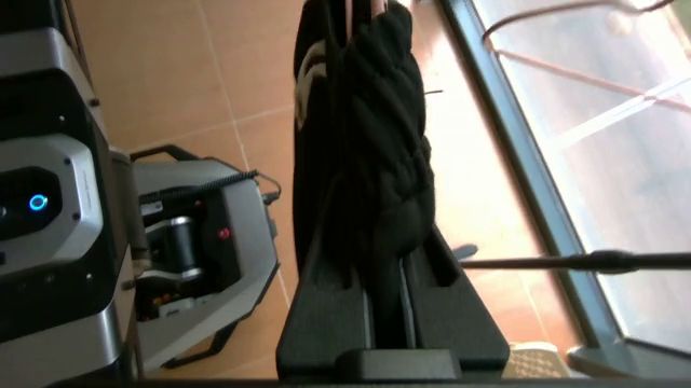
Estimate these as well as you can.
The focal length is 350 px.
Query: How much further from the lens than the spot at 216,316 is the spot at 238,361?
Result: 10.8 inches
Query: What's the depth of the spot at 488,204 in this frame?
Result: 52.0 inches
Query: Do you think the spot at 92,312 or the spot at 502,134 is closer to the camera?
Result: The spot at 92,312
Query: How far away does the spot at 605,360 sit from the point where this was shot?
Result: 45.7 inches
